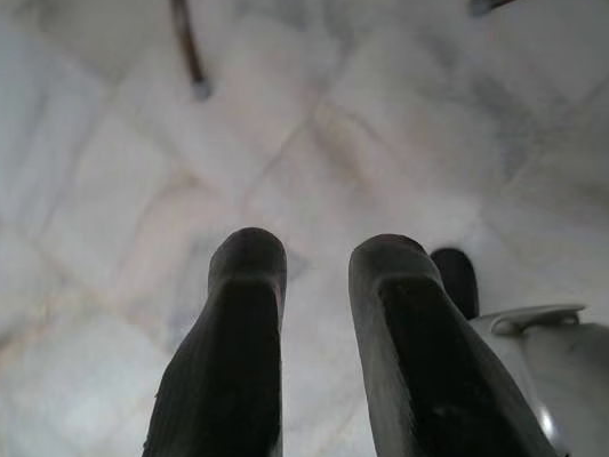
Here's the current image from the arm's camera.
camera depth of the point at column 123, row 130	68 cm
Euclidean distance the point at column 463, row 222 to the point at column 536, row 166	11 cm
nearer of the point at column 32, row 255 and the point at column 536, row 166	the point at column 536, row 166
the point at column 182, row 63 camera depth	66 cm
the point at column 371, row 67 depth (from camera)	63 cm
